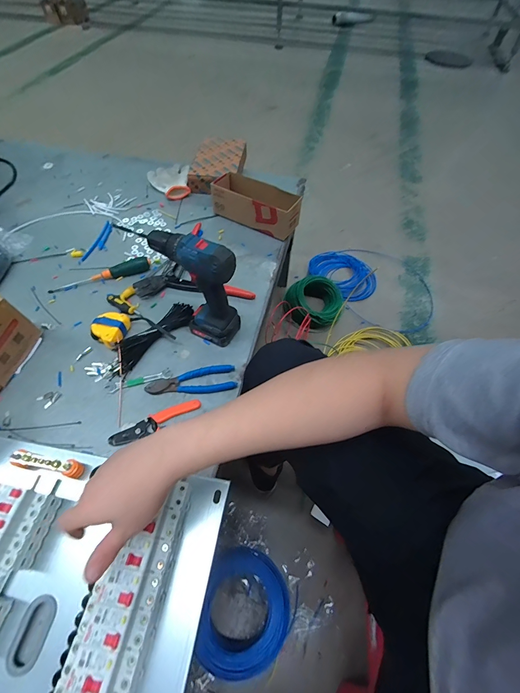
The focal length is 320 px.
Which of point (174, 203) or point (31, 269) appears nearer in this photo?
point (31, 269)

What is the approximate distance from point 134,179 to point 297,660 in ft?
4.325

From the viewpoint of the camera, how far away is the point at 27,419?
553 millimetres

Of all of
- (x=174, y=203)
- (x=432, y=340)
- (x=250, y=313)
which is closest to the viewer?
(x=250, y=313)

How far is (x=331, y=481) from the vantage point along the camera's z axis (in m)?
0.483

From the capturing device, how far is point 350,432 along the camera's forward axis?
36.5 centimetres

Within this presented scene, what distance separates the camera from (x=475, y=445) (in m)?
0.301

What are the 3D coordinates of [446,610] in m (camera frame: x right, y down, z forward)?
(0.215, 0.304, 0.368)

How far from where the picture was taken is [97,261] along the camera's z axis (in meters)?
0.786

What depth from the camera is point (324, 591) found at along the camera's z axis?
0.771 m

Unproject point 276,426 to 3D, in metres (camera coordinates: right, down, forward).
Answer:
(0.018, 0.090, 0.360)

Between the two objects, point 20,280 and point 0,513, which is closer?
point 0,513

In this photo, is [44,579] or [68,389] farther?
[68,389]

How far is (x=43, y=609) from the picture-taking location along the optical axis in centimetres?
41.2

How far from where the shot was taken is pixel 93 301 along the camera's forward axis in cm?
70.8

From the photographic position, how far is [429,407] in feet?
1.017

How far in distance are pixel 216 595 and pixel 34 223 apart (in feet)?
3.402

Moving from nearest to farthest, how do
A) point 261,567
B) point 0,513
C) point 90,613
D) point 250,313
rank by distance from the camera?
1. point 90,613
2. point 0,513
3. point 250,313
4. point 261,567

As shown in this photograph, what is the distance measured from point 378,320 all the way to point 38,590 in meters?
1.194

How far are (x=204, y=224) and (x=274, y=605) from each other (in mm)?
938

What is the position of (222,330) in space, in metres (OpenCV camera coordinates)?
(-0.072, -0.030, 0.610)

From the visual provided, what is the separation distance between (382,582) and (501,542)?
0.628ft

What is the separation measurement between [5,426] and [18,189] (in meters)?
0.773
